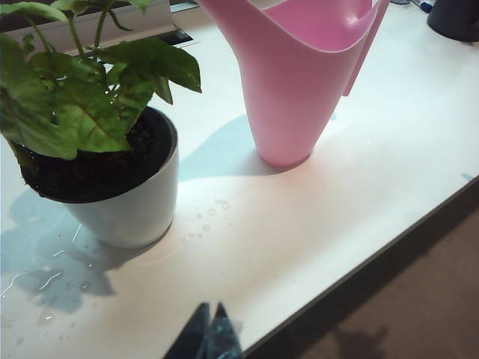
- Determine the left-right offset of the watering can near (300, 50) from the fingertips. Use mm.
- Right by 56 millimetres.
- Work out whether, in its camera frame, the gripper shifts up or down to point straight at the watering can near (300, 50).
- Up.
- What forward advance puts the fingertips level with the watering can near (300, 50), in mm?
- 264 millimetres.
